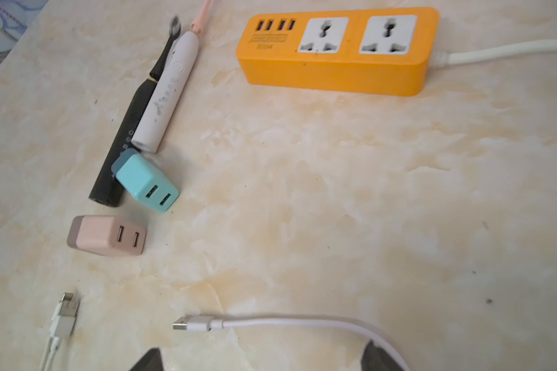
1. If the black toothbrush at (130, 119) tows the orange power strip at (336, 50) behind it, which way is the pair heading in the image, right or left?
Left
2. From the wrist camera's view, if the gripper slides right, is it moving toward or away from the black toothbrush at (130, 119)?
Away from
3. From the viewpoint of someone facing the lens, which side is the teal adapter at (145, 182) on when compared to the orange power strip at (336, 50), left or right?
Right
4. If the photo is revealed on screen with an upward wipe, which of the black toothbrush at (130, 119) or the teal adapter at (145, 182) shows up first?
The teal adapter
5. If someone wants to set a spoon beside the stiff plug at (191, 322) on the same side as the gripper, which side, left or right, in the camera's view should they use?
Right
